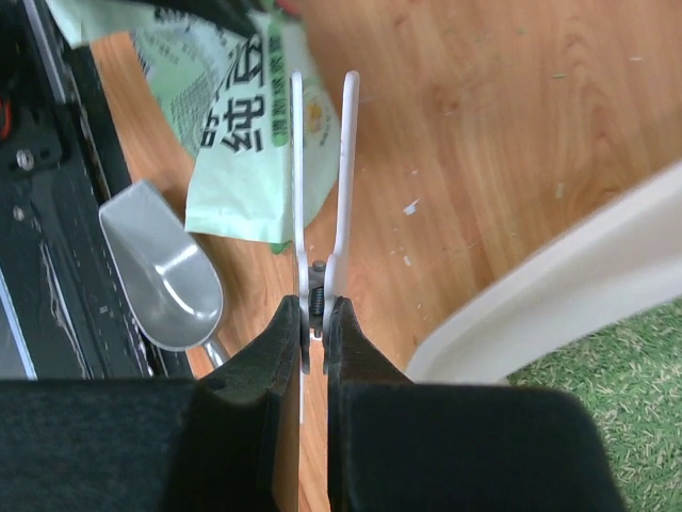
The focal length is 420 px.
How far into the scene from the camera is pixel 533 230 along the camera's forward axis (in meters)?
0.318

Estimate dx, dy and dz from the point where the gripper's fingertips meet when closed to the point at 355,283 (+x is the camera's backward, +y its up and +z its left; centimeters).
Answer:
(-19.4, -0.5, -2.1)

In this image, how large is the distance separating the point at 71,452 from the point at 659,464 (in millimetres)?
403

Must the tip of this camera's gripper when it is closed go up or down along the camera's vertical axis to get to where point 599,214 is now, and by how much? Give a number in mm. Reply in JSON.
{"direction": "up", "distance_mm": 41}

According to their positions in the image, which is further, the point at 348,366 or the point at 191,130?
the point at 191,130

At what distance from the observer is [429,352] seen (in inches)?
10.06

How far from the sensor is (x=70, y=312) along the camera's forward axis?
38.4cm

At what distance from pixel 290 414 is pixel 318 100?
0.630ft

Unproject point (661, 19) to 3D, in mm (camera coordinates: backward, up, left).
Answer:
(-292, 166, -229)

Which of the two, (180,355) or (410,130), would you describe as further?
(180,355)

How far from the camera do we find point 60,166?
373 mm

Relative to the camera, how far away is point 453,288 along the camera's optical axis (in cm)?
33.1

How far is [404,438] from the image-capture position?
0.100 feet

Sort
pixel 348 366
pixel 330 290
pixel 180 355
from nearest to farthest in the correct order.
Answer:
pixel 348 366 < pixel 330 290 < pixel 180 355

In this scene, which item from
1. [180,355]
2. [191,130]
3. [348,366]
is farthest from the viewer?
[180,355]

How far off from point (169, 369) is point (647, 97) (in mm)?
446

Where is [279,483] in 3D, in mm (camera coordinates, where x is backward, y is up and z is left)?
(-64, -36, 9)

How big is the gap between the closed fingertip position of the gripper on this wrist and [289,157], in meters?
0.089

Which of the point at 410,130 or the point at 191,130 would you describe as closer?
the point at 191,130

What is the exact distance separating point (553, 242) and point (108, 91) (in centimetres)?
37.7

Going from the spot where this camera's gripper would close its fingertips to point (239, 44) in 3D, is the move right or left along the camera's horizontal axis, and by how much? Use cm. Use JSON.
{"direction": "left", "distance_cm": 4.4}

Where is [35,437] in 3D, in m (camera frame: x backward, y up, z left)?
(-0.030, -0.014, 0.022)

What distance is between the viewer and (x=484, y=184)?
0.321 metres

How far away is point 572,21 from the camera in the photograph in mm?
301

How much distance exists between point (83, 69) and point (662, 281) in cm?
46.8

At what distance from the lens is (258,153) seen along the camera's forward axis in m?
0.210

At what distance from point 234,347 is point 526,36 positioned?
34.1cm
